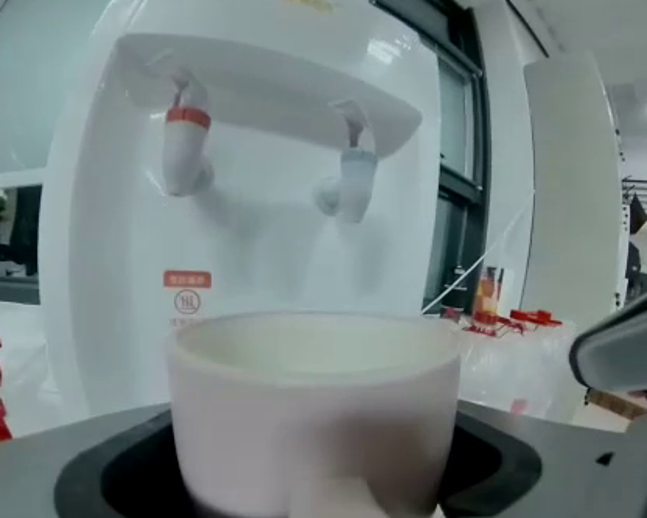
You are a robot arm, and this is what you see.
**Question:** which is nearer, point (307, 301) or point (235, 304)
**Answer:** Point (235, 304).

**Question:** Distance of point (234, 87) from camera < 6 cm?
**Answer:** No.

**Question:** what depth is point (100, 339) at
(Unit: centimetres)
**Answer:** 11.1 cm.

